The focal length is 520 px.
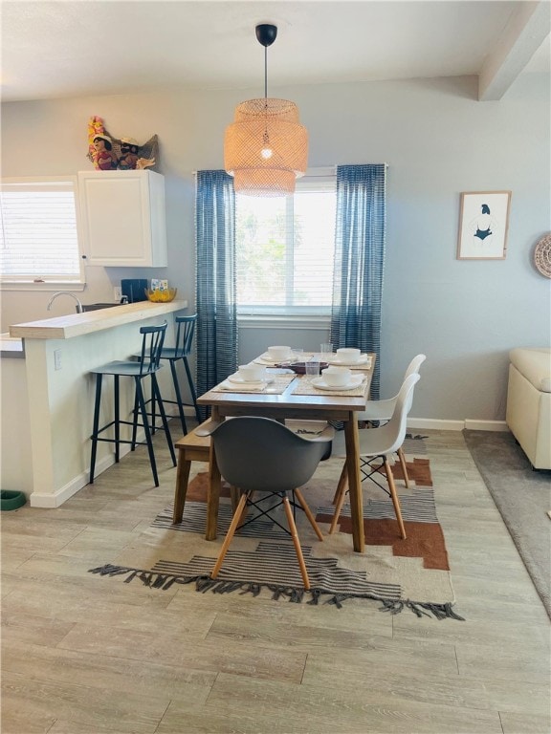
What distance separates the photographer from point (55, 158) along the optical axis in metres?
4.63

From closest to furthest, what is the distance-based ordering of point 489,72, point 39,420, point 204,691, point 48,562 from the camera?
point 204,691 < point 48,562 < point 39,420 < point 489,72

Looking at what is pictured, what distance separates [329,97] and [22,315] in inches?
134

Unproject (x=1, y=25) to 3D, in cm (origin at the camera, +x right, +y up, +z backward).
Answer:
(-164, 205, -313)

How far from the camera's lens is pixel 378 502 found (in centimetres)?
310

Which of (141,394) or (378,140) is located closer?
(141,394)

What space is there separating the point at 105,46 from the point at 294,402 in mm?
2774

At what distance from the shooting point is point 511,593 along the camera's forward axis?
2240mm

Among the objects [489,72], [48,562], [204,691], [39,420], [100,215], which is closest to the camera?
[204,691]

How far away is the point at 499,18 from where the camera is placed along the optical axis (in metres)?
3.02

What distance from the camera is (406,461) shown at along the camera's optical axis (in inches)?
147

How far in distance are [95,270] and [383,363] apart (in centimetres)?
271

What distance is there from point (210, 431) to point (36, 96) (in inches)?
148

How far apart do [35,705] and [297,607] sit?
99cm

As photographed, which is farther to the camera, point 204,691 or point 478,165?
point 478,165

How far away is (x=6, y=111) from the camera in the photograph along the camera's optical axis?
4.64 meters

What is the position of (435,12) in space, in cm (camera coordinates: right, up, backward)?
(91, 201, -297)

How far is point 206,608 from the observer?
2.16 metres

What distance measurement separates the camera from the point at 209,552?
2561mm

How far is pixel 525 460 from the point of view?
12.2 feet

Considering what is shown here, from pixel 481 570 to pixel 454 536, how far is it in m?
0.31

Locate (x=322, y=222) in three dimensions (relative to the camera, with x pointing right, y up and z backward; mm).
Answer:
(395, 1208, -4359)

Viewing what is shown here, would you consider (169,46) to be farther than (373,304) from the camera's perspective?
No
